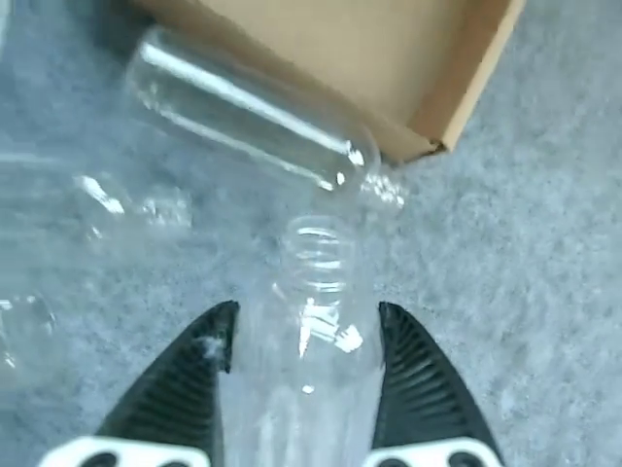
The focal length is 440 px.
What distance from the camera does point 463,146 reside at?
20.8 centimetres

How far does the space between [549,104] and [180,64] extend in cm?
17.4

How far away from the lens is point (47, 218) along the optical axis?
0.173 meters

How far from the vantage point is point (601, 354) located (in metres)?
0.226

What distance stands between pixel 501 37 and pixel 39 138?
0.181 metres

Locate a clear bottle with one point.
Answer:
(312, 268)

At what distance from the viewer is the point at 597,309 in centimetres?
22.5

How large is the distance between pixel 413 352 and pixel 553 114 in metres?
0.172

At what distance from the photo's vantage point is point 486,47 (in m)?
0.165

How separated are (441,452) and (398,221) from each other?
0.134 meters

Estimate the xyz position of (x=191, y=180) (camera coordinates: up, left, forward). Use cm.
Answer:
(2.2, 5.5, 18.4)

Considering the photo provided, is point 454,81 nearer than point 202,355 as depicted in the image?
No

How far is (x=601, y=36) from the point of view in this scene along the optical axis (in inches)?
8.77

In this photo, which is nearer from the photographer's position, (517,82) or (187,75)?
(187,75)

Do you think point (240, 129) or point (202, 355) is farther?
point (240, 129)

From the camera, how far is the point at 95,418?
178mm

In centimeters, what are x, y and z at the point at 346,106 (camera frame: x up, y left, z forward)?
(4.7, -0.9, 16.1)

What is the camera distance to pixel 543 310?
218 millimetres
